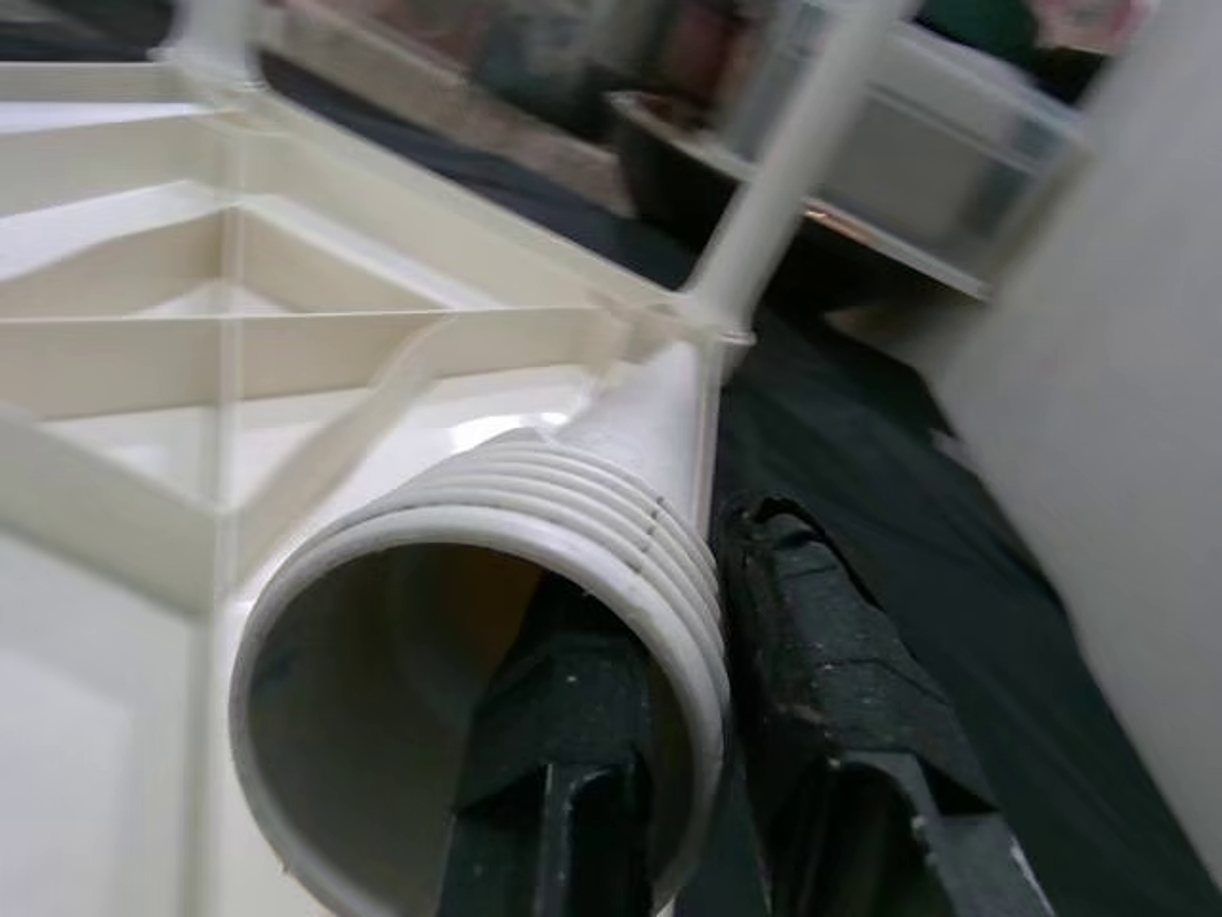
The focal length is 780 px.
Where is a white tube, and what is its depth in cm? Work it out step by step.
Location: (753, 234)
Edges: (765, 141), (825, 171)
Apparent span = √((825 - 765)² + (171 - 141)²) = 67 px
True span ≈ 3.6 cm
Distance = focal length · true span / apparent span = 780 · 3.6 / 67 = 41.9 cm
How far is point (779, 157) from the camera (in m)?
0.42
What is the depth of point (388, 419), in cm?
27.7
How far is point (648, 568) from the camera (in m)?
0.07
